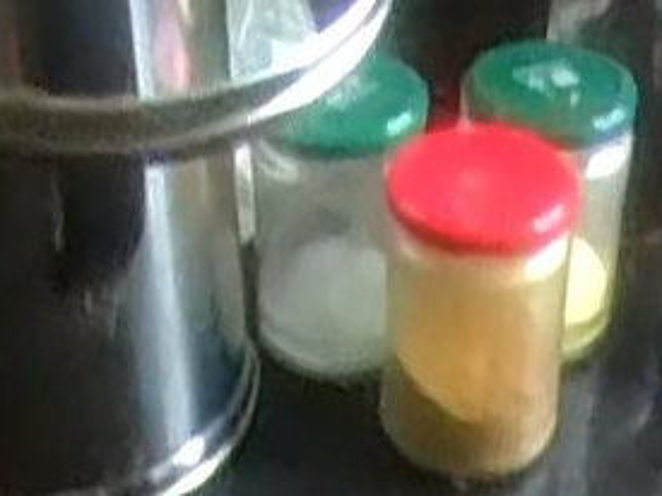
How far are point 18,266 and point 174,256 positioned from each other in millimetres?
64

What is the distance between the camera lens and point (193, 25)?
1.784 feet

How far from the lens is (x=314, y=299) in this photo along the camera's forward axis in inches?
25.70

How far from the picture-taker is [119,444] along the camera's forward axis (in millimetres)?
582

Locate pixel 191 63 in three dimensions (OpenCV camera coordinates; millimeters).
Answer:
(-46, -61, 551)

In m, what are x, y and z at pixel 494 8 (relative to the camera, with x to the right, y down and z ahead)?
(0.078, -0.114, 0.783)

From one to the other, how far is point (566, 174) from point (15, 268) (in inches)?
7.47

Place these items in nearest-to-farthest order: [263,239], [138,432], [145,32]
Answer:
1. [145,32]
2. [138,432]
3. [263,239]

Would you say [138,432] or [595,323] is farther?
[595,323]

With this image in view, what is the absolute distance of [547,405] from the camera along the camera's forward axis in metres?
0.619

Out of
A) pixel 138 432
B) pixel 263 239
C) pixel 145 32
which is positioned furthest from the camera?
pixel 263 239

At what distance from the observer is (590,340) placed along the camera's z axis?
2.137ft

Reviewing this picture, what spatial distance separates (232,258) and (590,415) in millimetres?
158

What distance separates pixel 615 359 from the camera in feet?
2.154

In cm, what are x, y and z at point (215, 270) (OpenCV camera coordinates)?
(-4.2, 0.8, 61.0)

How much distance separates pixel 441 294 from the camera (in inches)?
22.82

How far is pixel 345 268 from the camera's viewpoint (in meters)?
0.647

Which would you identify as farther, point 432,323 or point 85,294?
point 432,323

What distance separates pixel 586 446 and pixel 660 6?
0.214 meters

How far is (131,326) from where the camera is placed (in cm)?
55.8

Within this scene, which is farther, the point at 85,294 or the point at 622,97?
the point at 622,97

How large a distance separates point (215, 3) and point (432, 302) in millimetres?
129

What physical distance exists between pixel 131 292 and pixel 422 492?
0.138 m
